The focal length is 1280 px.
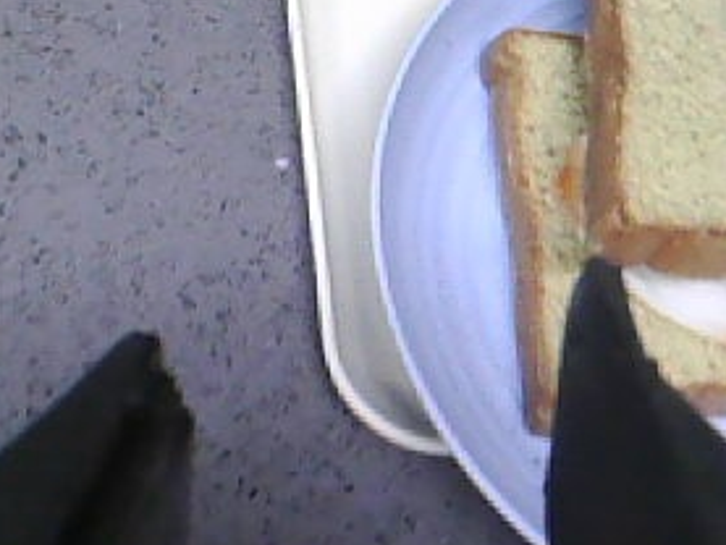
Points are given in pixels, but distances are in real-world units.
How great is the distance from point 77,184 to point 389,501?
0.123m

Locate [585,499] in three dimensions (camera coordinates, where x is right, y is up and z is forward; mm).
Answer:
(20, -20, 117)

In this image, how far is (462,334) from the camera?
34.3 centimetres

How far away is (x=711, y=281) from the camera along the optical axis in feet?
1.085

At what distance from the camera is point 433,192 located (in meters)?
0.355

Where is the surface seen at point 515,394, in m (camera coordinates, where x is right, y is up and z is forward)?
(0.040, -0.032, 0.340)

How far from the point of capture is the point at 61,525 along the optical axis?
3.40 inches

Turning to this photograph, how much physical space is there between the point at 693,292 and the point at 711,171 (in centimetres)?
3.8

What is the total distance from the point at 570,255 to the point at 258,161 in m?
0.098

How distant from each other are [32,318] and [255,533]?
8.1 centimetres

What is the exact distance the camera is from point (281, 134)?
381 millimetres

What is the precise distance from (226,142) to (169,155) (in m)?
0.017

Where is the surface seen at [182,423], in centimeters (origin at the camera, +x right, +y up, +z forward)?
(-1.6, -1.3, 11.7)

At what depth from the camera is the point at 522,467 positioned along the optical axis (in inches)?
12.79

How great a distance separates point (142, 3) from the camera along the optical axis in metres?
0.388

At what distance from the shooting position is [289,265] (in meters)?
0.366

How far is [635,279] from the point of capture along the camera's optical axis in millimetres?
331

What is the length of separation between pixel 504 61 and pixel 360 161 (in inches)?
2.23
